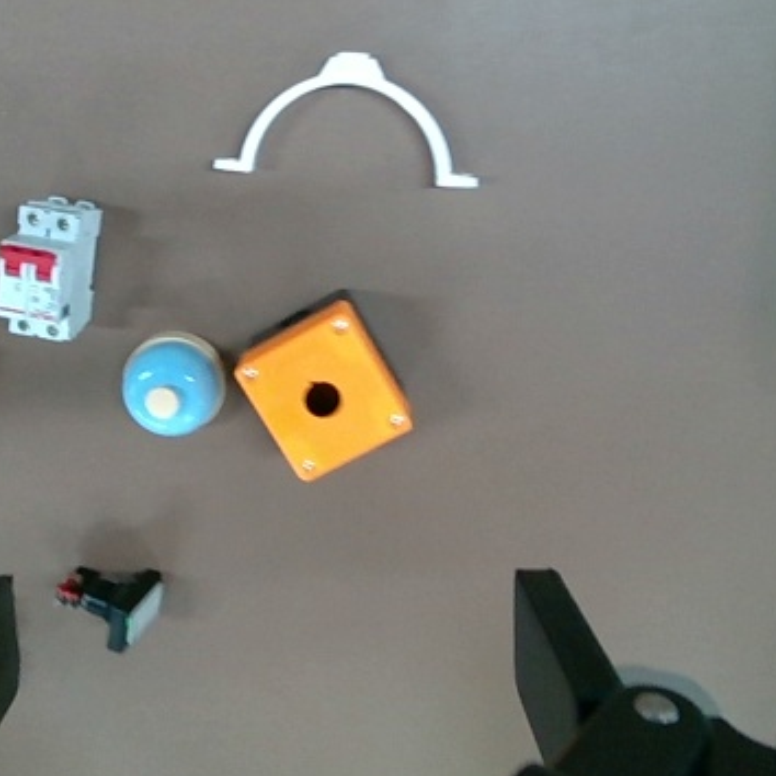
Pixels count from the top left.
With respect to the orange-capped switch located at (318, 380), the fingertips show up on the left side of the frame.
The way the white curved clip located at (347, 69) must go, vertically in the frame, to land at the orange-capped switch located at (318, 380) is down.
To line up with the white curved clip located at (347, 69), the gripper should sidestep right.
